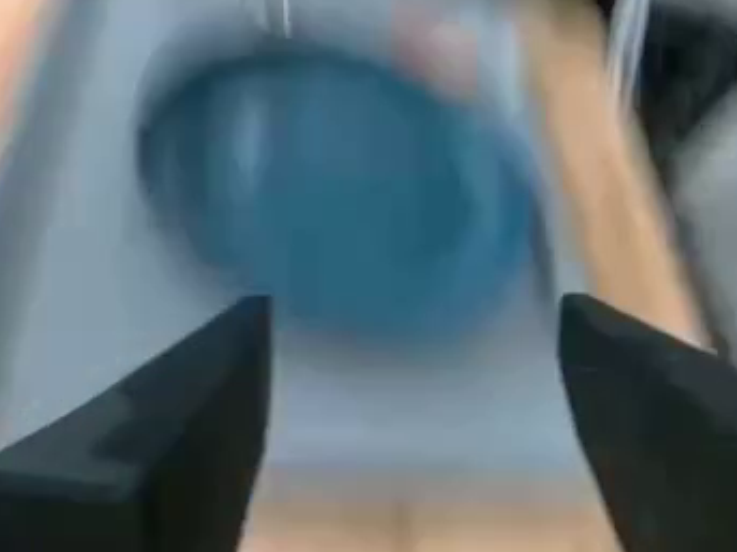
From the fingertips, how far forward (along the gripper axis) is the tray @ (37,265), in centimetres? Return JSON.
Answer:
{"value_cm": 24.8}
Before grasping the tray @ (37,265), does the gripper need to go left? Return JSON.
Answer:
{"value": true}
